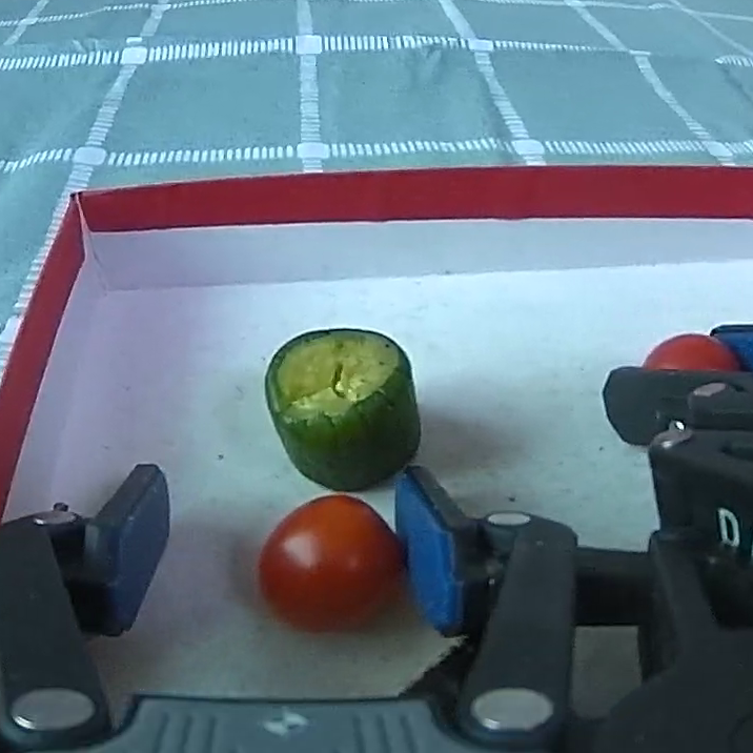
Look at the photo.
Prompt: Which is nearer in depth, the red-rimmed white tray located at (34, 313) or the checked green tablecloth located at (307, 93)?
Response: The closer one is the red-rimmed white tray.

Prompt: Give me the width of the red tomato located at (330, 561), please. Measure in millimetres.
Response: Maybe 28 mm.

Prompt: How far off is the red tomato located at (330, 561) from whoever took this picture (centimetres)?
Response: It's 14.0 cm away.

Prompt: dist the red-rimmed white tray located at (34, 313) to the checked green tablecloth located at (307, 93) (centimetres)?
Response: About 20.8 cm apart.

